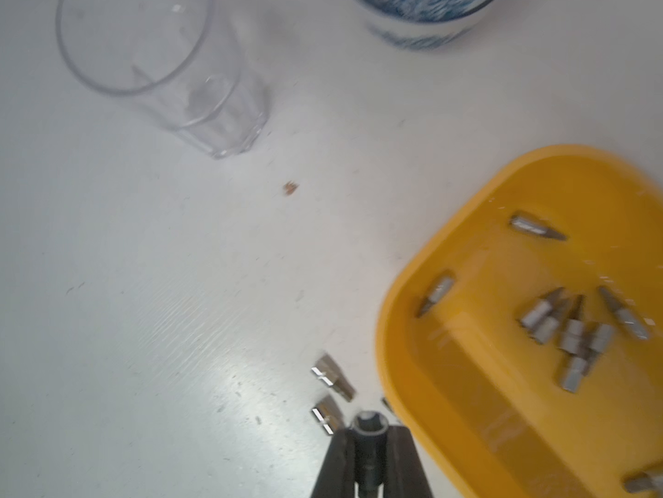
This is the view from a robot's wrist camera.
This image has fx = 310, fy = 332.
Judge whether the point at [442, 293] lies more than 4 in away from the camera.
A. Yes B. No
A.
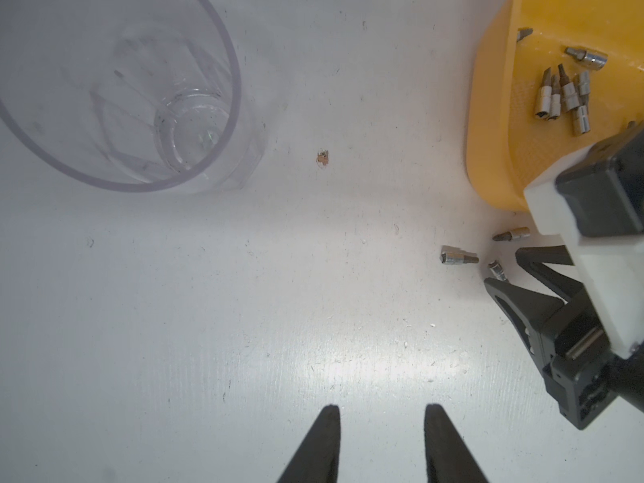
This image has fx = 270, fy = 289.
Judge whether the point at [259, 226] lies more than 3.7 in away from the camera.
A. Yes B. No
A.
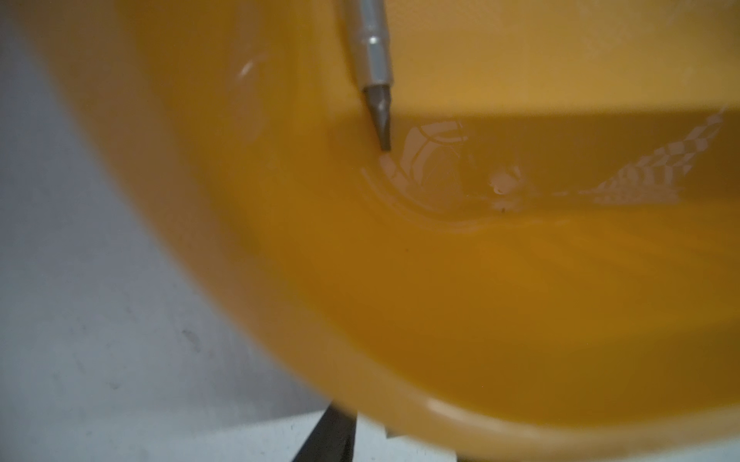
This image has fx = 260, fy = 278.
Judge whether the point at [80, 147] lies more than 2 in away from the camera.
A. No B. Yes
B.
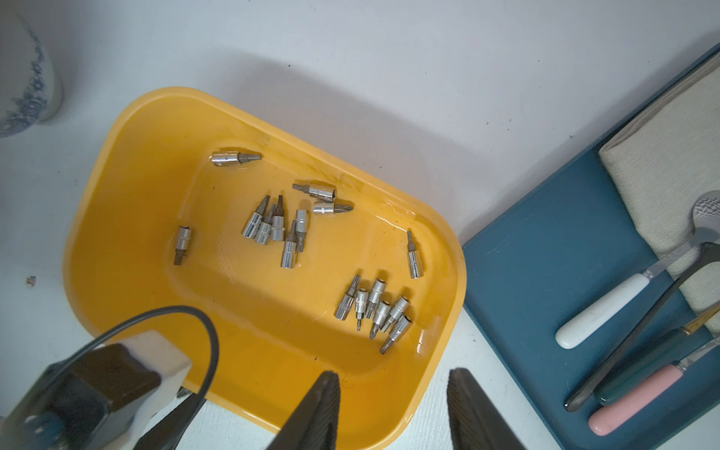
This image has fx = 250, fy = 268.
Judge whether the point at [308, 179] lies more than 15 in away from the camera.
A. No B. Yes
A.
